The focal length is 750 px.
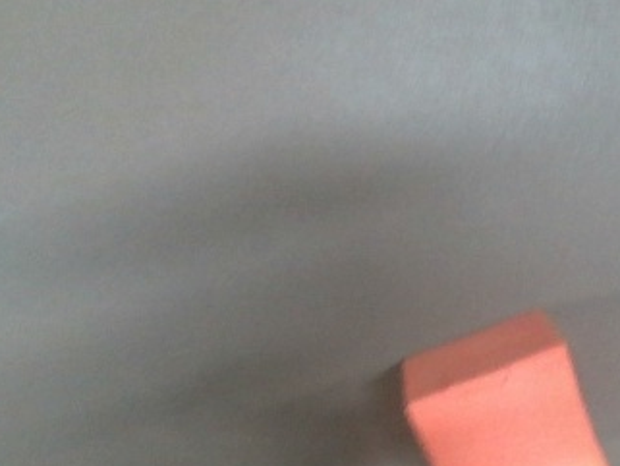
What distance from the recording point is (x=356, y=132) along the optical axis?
31.2 cm

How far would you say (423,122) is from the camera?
1.010ft

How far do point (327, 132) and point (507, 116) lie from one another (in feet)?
0.24

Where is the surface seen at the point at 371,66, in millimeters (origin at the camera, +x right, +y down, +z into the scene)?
(26, -66, 308)

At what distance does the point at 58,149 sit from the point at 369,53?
0.437 ft

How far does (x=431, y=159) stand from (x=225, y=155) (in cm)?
8.5

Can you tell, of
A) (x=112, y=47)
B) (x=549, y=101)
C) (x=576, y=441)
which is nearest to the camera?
(x=576, y=441)

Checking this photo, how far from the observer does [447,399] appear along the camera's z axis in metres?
0.27

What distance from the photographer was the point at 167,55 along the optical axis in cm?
31.8

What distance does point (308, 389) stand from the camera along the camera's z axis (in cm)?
33.0

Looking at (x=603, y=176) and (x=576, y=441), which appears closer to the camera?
(x=576, y=441)

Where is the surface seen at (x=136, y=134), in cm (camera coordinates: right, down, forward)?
(-6.9, -3.9, 32.4)

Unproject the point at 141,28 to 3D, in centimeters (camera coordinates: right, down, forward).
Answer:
(-6.4, -8.0, 31.8)

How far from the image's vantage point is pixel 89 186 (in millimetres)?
329

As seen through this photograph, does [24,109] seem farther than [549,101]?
Yes

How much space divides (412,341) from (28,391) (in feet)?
0.56

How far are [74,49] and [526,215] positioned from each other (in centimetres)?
19.4

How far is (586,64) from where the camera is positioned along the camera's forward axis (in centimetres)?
29.6

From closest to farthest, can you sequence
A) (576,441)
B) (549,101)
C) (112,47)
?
1. (576,441)
2. (549,101)
3. (112,47)

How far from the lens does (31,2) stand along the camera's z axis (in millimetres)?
323

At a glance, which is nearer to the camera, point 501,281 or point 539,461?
point 539,461

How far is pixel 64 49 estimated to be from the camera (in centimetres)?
32.3

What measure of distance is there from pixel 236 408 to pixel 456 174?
0.14 metres
